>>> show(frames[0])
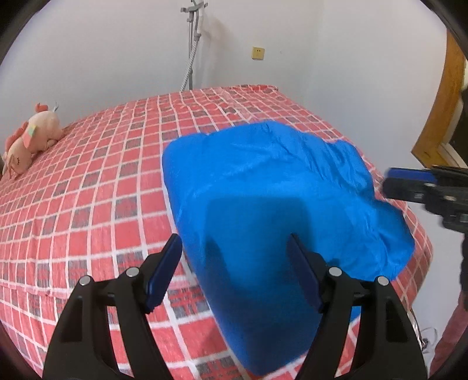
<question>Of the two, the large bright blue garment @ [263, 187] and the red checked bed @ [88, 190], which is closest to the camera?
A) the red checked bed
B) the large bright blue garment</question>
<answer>B)</answer>
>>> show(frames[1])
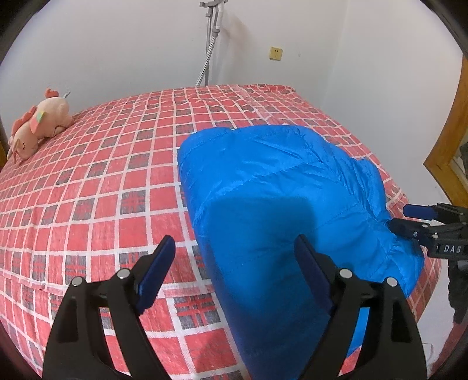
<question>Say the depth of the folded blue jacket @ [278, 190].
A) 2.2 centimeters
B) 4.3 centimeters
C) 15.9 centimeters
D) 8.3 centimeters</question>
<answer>C)</answer>
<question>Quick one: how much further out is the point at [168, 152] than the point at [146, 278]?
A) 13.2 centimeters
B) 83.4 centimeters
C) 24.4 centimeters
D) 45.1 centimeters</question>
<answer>C)</answer>
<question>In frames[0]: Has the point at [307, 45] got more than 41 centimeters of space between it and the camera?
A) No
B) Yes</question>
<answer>B)</answer>
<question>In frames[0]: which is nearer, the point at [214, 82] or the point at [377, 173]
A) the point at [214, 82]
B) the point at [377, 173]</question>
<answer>B)</answer>
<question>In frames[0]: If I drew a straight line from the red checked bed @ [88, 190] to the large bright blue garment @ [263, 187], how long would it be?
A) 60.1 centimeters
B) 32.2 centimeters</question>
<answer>B)</answer>
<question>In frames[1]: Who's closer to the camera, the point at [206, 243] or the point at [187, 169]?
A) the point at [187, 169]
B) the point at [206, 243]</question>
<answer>B)</answer>
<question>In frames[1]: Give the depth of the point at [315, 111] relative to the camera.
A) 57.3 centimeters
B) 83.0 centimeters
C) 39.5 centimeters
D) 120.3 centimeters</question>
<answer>A)</answer>
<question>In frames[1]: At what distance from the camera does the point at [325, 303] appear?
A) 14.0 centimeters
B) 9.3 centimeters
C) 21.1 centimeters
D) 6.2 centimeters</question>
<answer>D)</answer>
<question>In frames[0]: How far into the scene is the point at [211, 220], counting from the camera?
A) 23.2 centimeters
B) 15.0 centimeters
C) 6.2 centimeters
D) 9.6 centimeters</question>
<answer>B)</answer>
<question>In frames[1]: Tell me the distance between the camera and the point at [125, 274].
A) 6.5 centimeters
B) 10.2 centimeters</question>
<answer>A)</answer>
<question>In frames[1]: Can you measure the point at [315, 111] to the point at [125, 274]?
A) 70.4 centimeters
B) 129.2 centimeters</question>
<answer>A)</answer>
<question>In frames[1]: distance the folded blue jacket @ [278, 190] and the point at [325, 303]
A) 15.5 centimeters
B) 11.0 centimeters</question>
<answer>B)</answer>
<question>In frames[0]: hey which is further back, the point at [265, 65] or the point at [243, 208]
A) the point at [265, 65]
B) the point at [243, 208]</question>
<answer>A)</answer>
